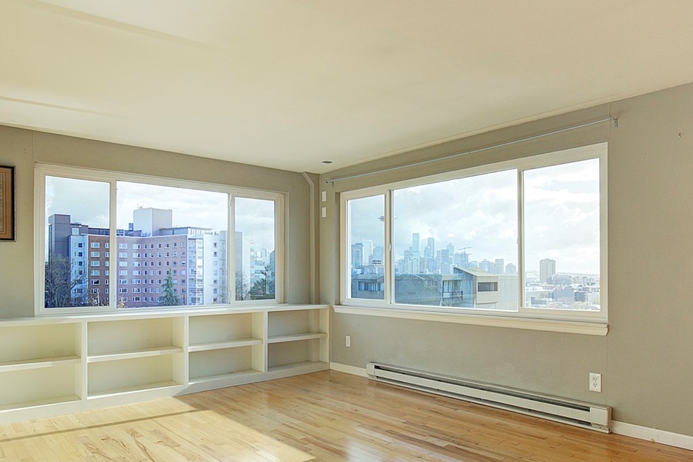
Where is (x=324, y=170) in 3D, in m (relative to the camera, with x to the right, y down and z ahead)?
(-0.26, -0.74, 6.66)

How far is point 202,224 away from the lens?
19.5 feet

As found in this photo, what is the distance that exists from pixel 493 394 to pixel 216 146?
144 inches

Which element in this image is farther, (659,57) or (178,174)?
(178,174)

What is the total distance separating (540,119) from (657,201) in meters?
1.19

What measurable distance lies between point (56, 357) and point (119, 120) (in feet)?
7.09

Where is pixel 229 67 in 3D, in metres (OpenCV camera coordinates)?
(-0.72, -1.00, 3.41)

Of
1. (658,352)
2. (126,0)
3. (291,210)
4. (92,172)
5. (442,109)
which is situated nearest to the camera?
(126,0)

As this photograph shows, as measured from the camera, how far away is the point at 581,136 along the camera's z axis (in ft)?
13.3

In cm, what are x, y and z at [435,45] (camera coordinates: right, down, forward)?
(51, -103, 301)

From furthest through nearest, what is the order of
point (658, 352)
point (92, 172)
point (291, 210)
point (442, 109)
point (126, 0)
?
point (291, 210) > point (92, 172) > point (442, 109) > point (658, 352) > point (126, 0)

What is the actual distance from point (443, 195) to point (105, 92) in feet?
10.1

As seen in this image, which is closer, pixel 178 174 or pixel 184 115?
pixel 184 115

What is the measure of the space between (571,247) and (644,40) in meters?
1.69

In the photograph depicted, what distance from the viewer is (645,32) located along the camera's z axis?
2.78 meters

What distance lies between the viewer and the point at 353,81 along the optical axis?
3596mm

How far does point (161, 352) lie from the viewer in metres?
5.09

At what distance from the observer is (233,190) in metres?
6.17

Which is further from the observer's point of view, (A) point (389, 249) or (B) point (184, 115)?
(A) point (389, 249)

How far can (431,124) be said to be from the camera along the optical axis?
4.61 metres

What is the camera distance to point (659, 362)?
345 cm

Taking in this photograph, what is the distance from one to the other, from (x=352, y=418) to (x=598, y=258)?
7.76 ft

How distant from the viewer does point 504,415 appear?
13.7ft
